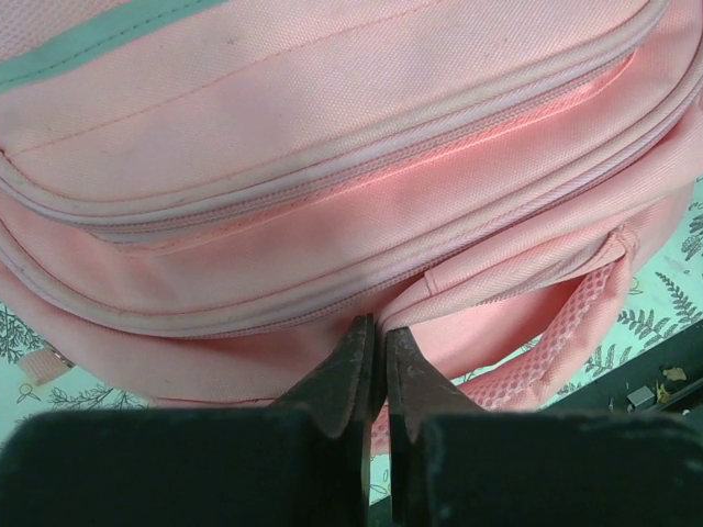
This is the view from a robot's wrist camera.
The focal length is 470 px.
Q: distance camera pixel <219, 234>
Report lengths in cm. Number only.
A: 13.6
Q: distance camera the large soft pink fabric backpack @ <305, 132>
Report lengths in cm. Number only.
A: 12.5
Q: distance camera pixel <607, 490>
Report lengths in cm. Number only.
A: 2.9
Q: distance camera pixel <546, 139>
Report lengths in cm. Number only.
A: 11.7
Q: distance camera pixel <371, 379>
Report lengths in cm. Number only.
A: 9.9
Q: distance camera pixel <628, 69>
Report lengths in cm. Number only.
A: 11.6
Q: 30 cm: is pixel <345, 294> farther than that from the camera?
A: no
